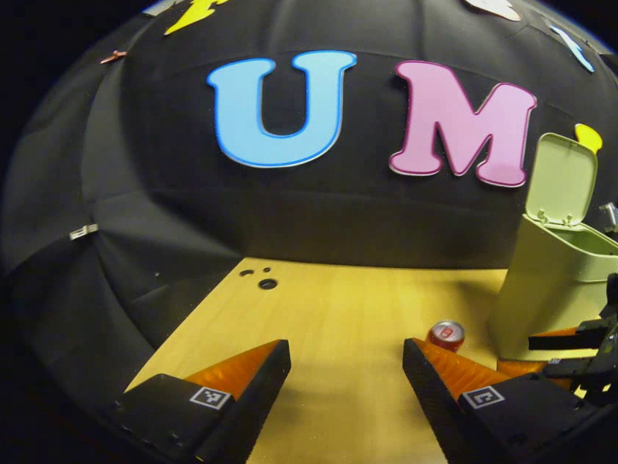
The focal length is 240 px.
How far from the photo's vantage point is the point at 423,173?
444 millimetres

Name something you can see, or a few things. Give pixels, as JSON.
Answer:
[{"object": "garbage bin", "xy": [549, 292]}]

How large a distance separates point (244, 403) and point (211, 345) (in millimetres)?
399

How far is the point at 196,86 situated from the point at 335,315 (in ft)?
2.263

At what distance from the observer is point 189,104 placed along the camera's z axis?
0.434 meters

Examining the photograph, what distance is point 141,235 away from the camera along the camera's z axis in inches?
22.99

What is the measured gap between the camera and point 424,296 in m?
0.514

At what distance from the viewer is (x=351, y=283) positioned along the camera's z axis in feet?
1.956

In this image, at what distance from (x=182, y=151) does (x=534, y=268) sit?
0.787m

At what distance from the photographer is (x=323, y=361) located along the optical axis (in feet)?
1.176

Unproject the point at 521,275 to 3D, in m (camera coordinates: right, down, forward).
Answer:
(0.363, 0.083, 0.275)

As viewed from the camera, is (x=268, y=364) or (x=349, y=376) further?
(x=349, y=376)

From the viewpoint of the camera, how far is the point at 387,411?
0.239m

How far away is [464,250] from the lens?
21.10 inches

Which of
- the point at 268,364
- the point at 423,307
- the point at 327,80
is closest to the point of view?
the point at 268,364

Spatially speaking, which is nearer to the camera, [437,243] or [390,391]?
[390,391]

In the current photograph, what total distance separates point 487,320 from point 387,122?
1.792 ft

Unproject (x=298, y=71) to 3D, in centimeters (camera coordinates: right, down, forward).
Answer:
(-3.6, -37.3, 37.5)
